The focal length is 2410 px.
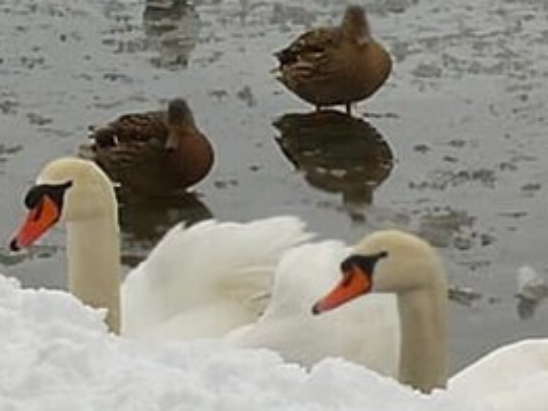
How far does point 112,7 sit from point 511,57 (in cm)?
206

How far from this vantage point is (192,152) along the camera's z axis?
29.9 feet

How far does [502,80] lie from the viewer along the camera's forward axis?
1007 cm

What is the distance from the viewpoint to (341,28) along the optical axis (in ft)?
32.7

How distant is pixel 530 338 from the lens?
304 inches

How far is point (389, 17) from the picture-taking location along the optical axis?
36.0ft

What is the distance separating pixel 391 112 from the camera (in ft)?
32.9

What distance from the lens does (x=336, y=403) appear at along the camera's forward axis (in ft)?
17.7

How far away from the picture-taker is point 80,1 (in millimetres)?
11422

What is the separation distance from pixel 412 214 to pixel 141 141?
106 centimetres

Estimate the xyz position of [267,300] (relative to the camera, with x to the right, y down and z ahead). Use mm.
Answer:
(-20, 297, 7522)

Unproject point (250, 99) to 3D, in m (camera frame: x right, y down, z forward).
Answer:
(-0.10, -0.45, 10.29)

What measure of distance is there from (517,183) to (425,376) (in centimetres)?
207

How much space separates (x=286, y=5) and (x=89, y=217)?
4.08 meters

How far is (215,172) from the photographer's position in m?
9.49

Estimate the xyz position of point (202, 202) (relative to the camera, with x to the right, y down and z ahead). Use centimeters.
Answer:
(-27, -1, 925)
